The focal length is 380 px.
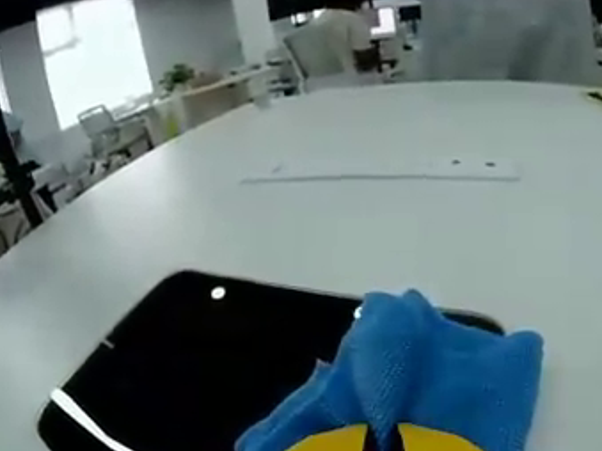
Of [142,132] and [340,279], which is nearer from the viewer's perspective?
[340,279]

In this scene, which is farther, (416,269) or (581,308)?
(416,269)

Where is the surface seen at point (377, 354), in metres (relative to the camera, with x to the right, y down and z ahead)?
(0.026, 0.045, 0.123)

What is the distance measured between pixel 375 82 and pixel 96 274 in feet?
5.624

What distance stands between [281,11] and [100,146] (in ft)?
7.584

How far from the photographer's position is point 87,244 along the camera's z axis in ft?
1.323

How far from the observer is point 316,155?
0.452 meters

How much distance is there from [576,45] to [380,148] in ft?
2.316

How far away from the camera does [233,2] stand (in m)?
5.387

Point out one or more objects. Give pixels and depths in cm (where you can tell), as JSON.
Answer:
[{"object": "blue cloth", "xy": [419, 377], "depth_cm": 11.6}, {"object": "mirror", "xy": [190, 359]}]

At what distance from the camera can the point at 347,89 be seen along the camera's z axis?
919 millimetres

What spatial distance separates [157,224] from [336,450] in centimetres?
34.5

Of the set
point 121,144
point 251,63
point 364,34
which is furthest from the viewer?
point 251,63

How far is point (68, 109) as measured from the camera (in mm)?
3884

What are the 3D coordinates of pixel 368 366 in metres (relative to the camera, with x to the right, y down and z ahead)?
(0.022, 0.048, 0.120)

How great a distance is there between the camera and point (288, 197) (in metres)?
0.352

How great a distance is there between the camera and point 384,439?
0.324ft

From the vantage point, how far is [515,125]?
0.422 meters
